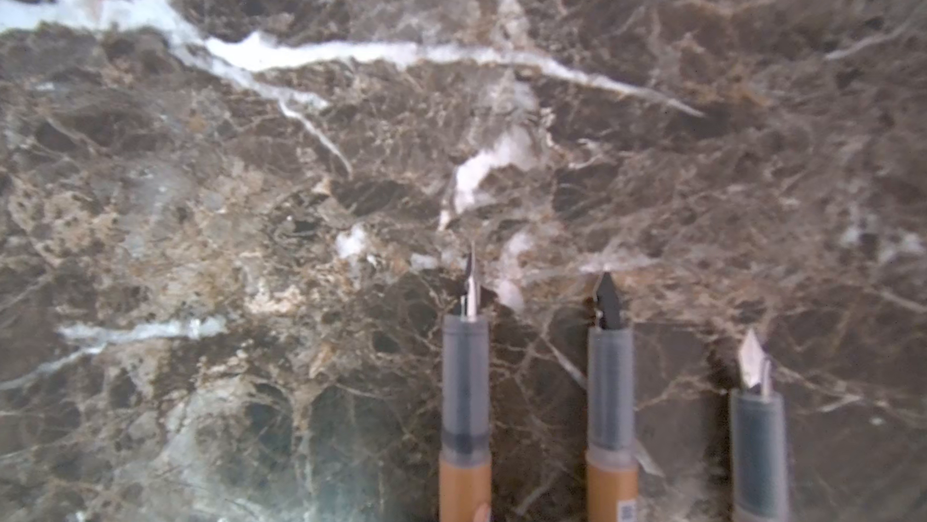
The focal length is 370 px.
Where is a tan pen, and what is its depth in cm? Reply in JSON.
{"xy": [612, 471], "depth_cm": 8.8}
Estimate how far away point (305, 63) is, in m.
0.099
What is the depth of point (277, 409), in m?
0.101
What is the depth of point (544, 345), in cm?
9.9
